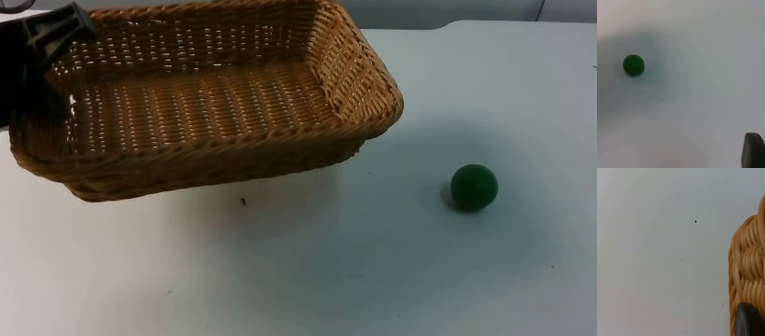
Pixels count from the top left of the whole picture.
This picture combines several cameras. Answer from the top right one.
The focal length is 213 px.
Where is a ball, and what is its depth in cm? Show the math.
Pixel: (633, 64)
Edge pixels: (633, 54), (633, 76)
Span in the image = 76 - 54 = 22 px
Physical span: about 4.7 cm
Distance from the camera = focal length * physical span / span in the image = 213 * 4.7 / 22 = 45.5 cm
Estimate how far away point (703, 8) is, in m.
0.555
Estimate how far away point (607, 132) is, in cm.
40.5
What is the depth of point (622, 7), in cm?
55.9
